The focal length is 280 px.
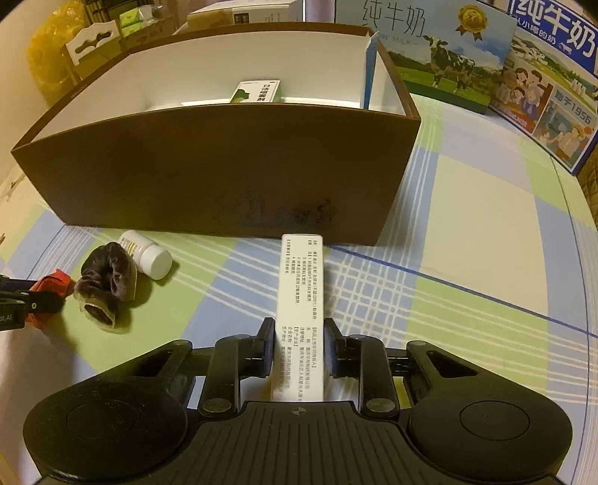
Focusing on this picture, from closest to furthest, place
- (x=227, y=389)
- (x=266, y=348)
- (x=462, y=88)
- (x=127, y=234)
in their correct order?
1. (x=227, y=389)
2. (x=266, y=348)
3. (x=127, y=234)
4. (x=462, y=88)

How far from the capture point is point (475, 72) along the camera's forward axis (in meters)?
0.30

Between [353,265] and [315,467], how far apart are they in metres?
0.18

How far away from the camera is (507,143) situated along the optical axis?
31.7cm

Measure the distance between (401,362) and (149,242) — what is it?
0.19 m

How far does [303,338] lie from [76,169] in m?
0.22

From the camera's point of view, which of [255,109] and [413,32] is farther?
[413,32]

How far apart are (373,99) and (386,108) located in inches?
2.88

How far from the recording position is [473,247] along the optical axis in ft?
0.73

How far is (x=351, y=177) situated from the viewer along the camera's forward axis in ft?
0.53

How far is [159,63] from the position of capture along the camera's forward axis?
11.55 inches

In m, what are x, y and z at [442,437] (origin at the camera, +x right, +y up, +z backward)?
(0.030, -0.037, -0.043)

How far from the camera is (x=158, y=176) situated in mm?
172

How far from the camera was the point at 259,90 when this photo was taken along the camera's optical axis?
12.06 inches

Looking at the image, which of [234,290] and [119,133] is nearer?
[119,133]

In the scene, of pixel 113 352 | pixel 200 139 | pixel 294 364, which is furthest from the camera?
pixel 113 352

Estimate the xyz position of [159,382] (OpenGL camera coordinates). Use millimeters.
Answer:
(-37, -33, -62)

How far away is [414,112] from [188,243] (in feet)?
0.65

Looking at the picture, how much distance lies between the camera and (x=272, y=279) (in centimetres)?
20.8

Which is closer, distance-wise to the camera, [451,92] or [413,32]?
[413,32]

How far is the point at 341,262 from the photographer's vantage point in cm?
21.5

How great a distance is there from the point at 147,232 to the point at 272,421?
0.23 meters

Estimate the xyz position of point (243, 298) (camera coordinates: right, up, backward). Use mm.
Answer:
(-40, -29, -200)
